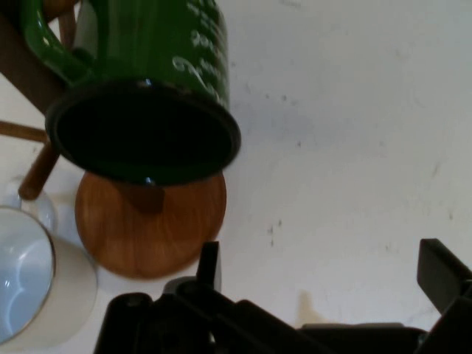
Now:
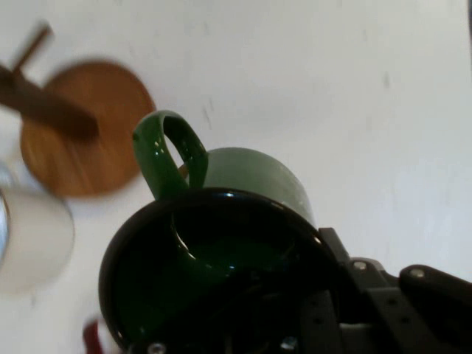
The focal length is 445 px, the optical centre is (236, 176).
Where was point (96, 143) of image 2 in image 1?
[155, 221]
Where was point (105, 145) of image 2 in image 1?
[163, 227]
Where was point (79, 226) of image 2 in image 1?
[101, 297]
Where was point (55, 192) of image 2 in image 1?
[95, 253]
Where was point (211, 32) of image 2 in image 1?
[303, 156]
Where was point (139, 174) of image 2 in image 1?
[186, 269]
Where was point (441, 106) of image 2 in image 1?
out of view
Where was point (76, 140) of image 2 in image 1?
[137, 211]
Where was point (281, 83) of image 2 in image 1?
[357, 235]
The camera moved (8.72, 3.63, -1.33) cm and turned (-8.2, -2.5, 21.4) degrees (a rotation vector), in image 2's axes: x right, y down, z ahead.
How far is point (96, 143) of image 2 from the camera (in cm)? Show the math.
In image 1: (155, 221)
Lens distortion: small
Corrected for the turn = (155, 221) rotated by (8.2, 2.5, -21.4) degrees = (185, 181)
Parallax in x = 185 - 96 = 89 px
Pixels from centre = 185 - 236 = -51 px
Depth = (focal length * move right - pixels from centre * move ahead) / parallax = (445 * 8.72 - (-51) * (-1.33)) / 89 = (3880.4 - 67.83) / 89 = 3812.57 / 89 = 42.8 cm
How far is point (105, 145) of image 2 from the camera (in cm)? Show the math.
In image 1: (163, 227)
Lens distortion: small
Corrected for the turn = (163, 227) rotated by (8.2, 2.5, -21.4) degrees = (195, 184)
Parallax in x = 195 - 105 = 90 px
Pixels from centre = 195 - 236 = -41 px
Depth = (focal length * move right - pixels from centre * move ahead) / parallax = (445 * 8.72 - (-41) * (-1.33)) / 90 = (3880.4 - 54.53) / 90 = 3825.87 / 90 = 42.5 cm
